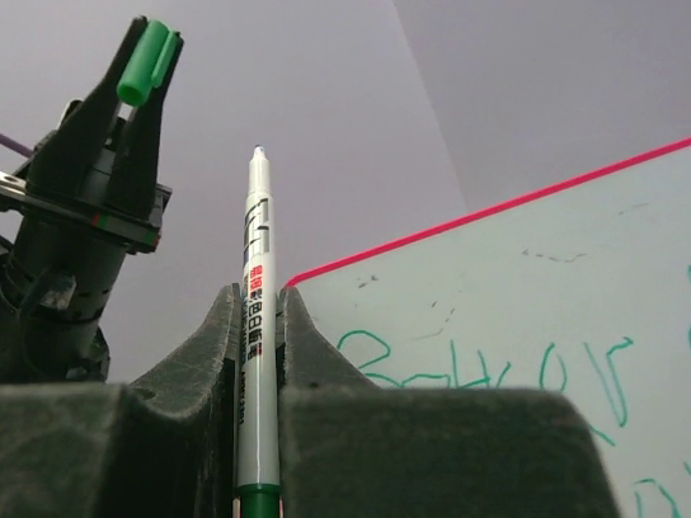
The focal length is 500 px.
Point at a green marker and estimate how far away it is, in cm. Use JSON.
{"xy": [145, 73], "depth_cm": 18.6}
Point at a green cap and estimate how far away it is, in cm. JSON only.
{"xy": [261, 511], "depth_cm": 8.7}
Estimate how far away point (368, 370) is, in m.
0.36
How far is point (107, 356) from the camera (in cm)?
33.6
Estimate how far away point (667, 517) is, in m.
0.32
